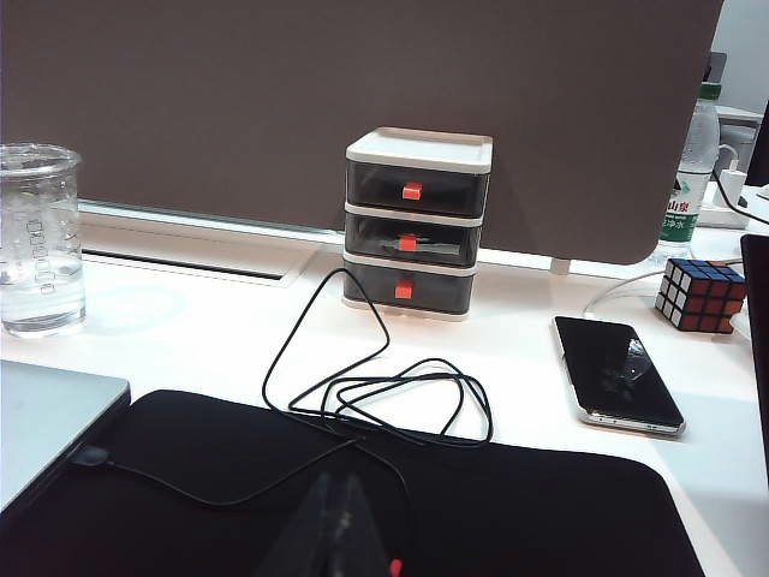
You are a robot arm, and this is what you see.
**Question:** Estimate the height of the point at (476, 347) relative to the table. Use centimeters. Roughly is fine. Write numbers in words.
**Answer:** zero centimetres

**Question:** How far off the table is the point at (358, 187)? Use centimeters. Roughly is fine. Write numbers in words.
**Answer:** twelve centimetres

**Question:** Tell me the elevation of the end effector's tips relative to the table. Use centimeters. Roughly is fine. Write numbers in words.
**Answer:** seventeen centimetres

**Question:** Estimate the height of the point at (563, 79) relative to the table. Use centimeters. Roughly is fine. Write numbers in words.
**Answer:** twenty-two centimetres

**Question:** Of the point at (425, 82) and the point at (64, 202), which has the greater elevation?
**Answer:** the point at (425, 82)

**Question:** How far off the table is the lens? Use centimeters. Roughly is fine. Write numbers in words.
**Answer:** twenty-five centimetres

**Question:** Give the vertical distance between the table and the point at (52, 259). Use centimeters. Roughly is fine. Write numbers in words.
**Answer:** seven centimetres

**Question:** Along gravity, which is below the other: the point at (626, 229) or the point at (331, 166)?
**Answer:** the point at (626, 229)

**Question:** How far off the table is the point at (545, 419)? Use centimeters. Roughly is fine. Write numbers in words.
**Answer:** zero centimetres

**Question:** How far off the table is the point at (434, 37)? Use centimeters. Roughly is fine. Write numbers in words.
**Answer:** twenty-five centimetres

